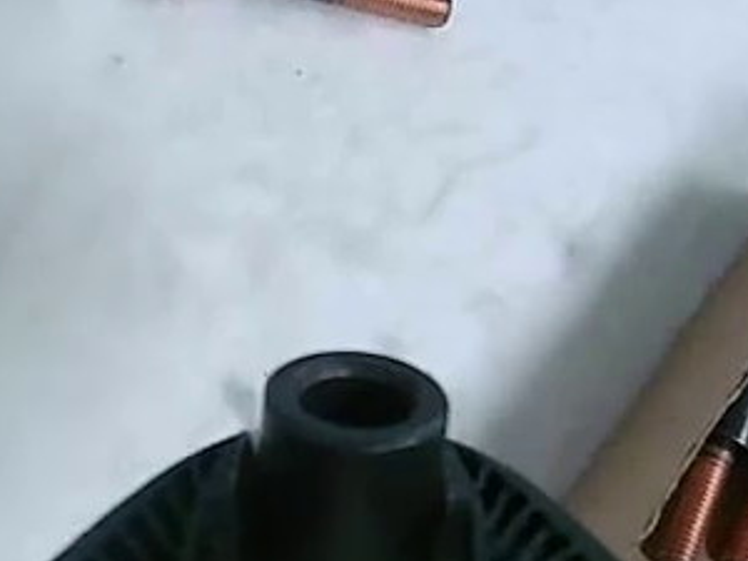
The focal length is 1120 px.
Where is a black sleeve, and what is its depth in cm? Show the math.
Location: (342, 534)
Edge pixels: (246, 528), (443, 536)
Size in pixels = sqrt((443 - 246)^2 + (536 - 528)^2) = 197 px
Real size ≈ 2.2 cm
Distance = focal length * real size / size in pixels = 1120 * 2.2 / 197 = 12.5 cm
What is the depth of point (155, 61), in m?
0.248
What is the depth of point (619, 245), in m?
0.279
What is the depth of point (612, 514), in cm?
21.8
